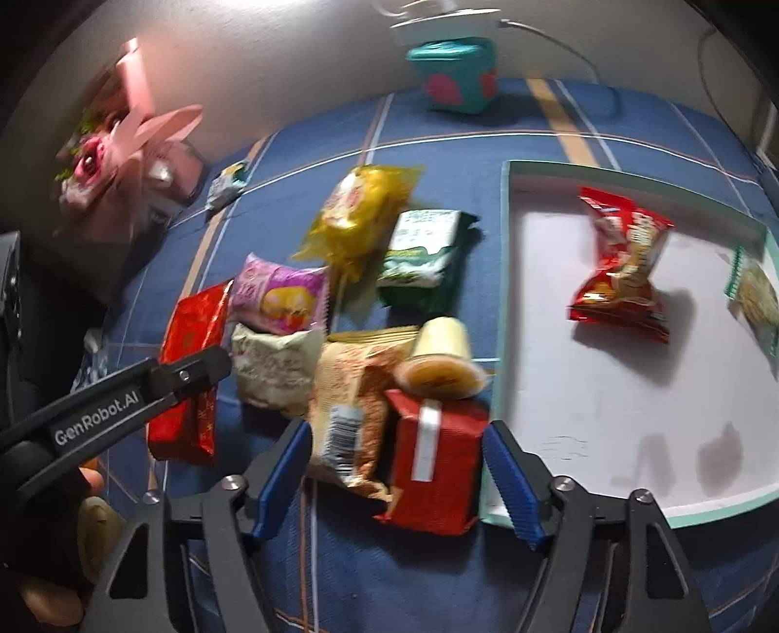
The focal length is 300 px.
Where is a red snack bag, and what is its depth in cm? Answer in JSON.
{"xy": [618, 295], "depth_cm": 13.0}
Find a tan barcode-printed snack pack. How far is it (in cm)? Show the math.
Position in the image: (347, 407)
Edges: (344, 486), (369, 331)
Size in pixels = sqrt((369 - 344)^2 + (486 - 331)^2) = 157 px
Real size: about 8.6 cm
Distance from the camera = focal length * real size / size in pixels = 300 * 8.6 / 157 = 16.4 cm
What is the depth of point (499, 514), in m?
0.136
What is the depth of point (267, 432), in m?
0.203
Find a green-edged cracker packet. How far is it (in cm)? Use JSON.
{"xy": [426, 253], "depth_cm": 17.9}
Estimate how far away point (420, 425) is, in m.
0.140
